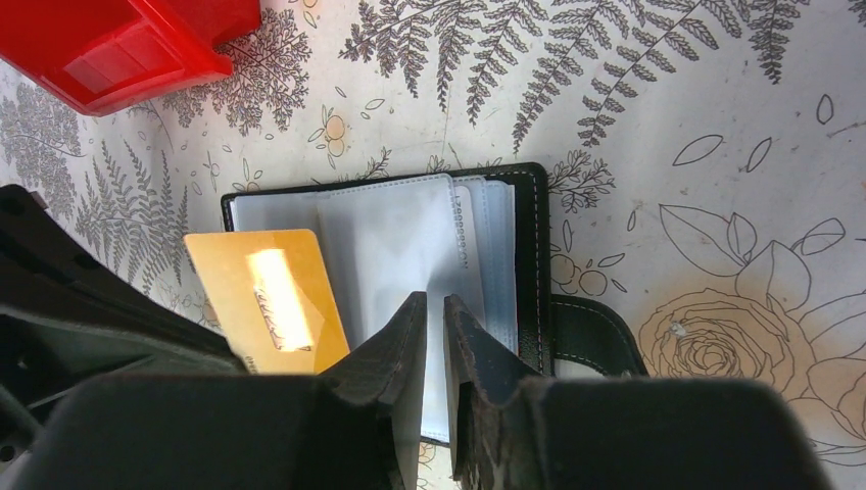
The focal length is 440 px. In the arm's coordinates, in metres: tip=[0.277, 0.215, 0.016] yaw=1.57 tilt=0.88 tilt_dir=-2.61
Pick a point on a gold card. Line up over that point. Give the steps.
Gold card: pixel (259, 267)
Where the gripper would land: (442, 300)
Gap right in the image ~ -0.057 m
Gap up in the image ~ 0.012 m
Image right, in the arm's axes = (cos(yaw), sin(yaw)) = (cos(1.57), sin(1.57)) = (0.001, 1.000)
Image up, in the arm's axes = (-sin(yaw), cos(yaw)) = (-1.000, 0.001)
Move = gap right * image right + gap up * image up = -0.057 * (0.001, 1.000) + 0.012 * (-1.000, 0.001) = (-0.012, -0.057) m
Goal = tip + move = (0.277, 0.215) + (-0.012, -0.057) = (0.265, 0.158) m
Length of the move = sqrt((-0.012)**2 + (-0.057)**2) = 0.058 m
Lined up before moving (within 0.02 m)? 0.058 >= 0.02, so no
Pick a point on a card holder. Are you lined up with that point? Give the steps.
Card holder: pixel (524, 176)
Where the gripper would land: (442, 300)
Gap right in the image ~ 0.027 m
Gap up in the image ~ 0.043 m
Image right, in the arm's axes = (cos(yaw), sin(yaw)) = (cos(1.57), sin(1.57)) = (0.001, 1.000)
Image up, in the arm's axes = (-sin(yaw), cos(yaw)) = (-1.000, 0.001)
Move = gap right * image right + gap up * image up = 0.027 * (0.001, 1.000) + 0.043 * (-1.000, 0.001) = (-0.043, 0.027) m
Goal = tip + move = (0.277, 0.215) + (-0.043, 0.027) = (0.234, 0.242) m
Length of the move = sqrt((-0.043)**2 + 0.027**2) = 0.051 m
Lined up (within 0.02 m)? 0.051 >= 0.02, so no
